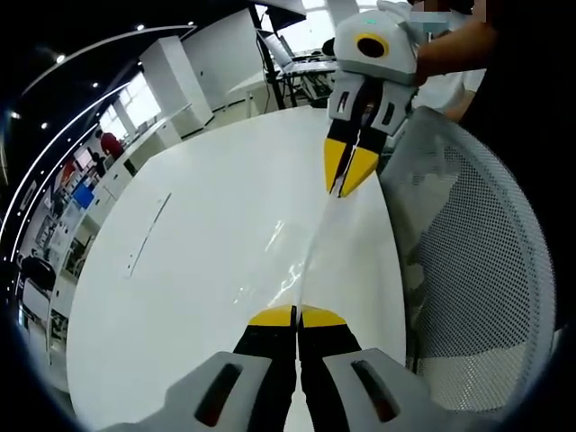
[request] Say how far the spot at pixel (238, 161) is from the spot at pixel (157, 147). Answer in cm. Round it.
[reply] ~282 cm
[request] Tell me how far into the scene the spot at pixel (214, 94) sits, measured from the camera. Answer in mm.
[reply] 3669 mm from the camera.
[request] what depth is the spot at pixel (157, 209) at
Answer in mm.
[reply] Close to 487 mm.
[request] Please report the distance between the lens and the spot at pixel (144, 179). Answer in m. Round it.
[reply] 0.71 m, roughly.
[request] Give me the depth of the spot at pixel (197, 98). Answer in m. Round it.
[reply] It's 3.11 m away.
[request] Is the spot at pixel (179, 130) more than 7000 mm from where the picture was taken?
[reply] no
